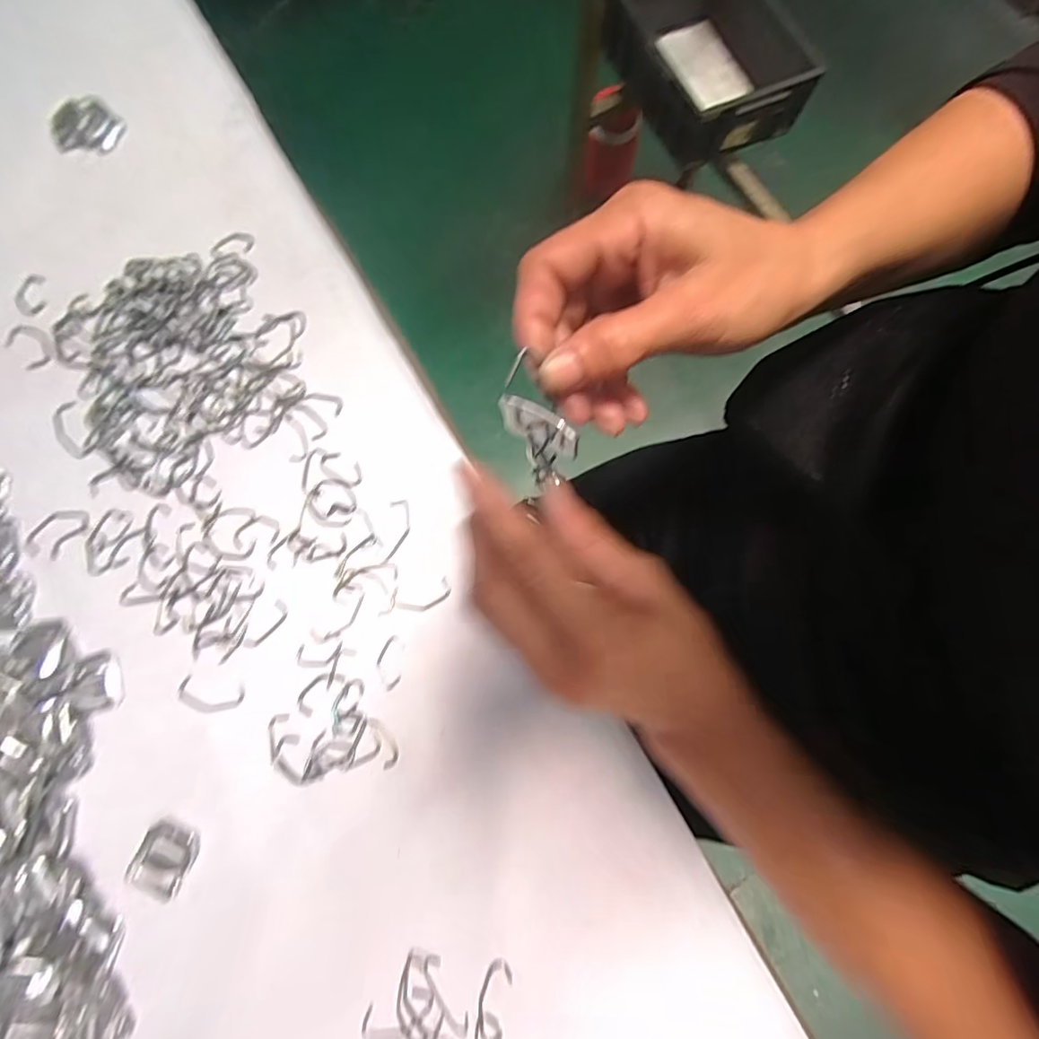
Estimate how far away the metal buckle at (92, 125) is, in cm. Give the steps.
Opposite edges: (49, 125), (125, 125)
Actual span ≈ 6.1 cm
Span in pixels = 125 − 49 = 76 px
Focal length ≈ 510 px
Distance = focal length × actual span ÷ span in pixels = 510 × 6.1 ÷ 76 = 40.9 cm
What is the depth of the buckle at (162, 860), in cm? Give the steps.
Opposite edges: (183, 823), (145, 893)
Actual span ≈ 4.4 cm
Span in pixels = √((183 − 145)² + (893 − 823)²) = 80 px
Distance = focal length × actual span ÷ span in pixels = 510 × 4.4 ÷ 80 = 28.1 cm
